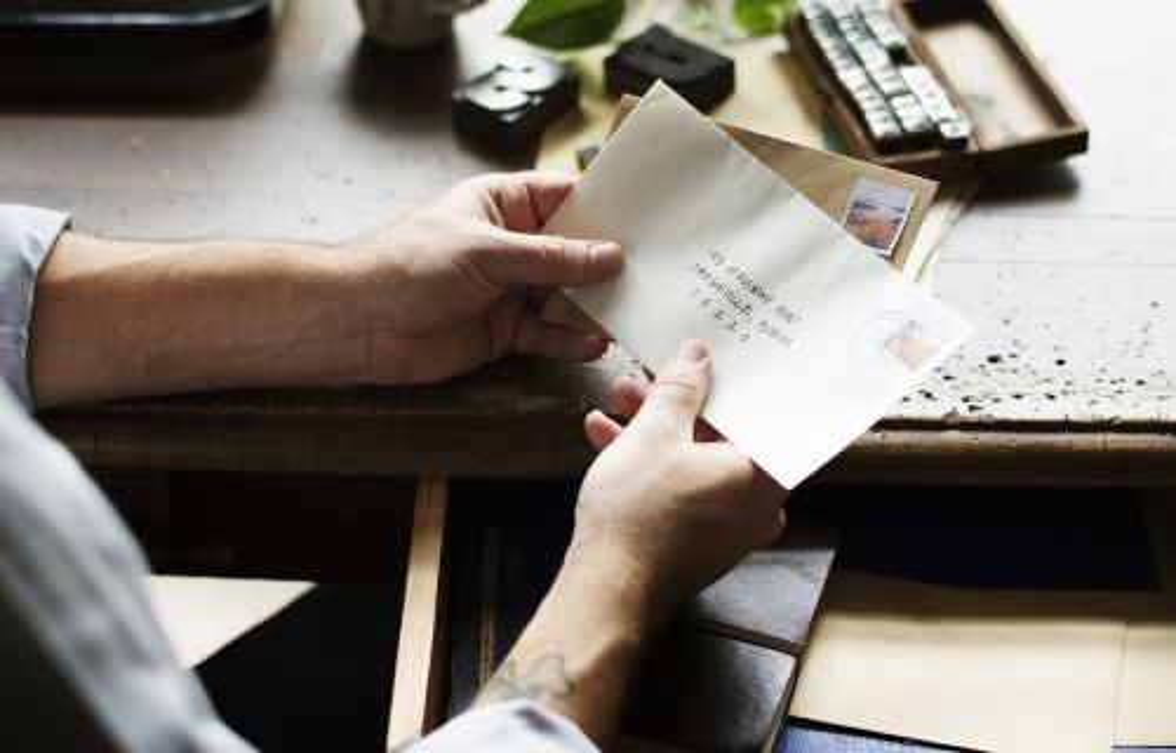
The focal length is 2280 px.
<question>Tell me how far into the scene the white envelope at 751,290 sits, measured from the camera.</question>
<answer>The depth is 92.4 cm.</answer>
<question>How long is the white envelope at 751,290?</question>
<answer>That's around 15.5 cm.</answer>
